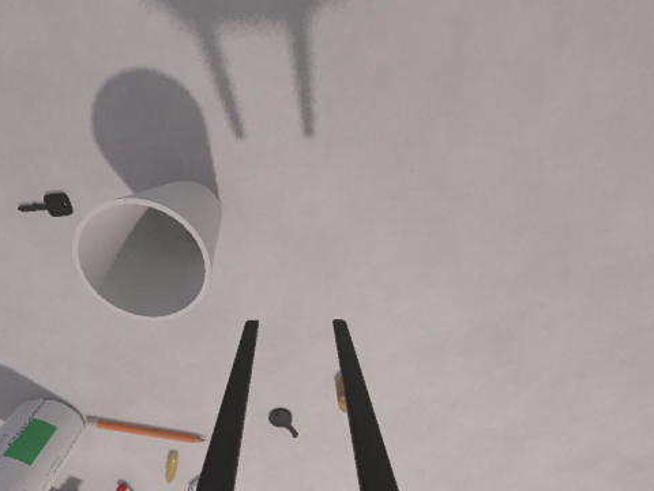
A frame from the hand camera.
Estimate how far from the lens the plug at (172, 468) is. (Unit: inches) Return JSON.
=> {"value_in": 14.5}
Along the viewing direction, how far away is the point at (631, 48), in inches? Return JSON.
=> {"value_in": 9.8}
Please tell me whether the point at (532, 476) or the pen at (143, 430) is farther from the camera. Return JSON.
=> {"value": "point at (532, 476)"}
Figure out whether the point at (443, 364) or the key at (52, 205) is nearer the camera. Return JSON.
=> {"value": "key at (52, 205)"}
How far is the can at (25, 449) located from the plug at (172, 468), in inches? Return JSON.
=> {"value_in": 5.9}
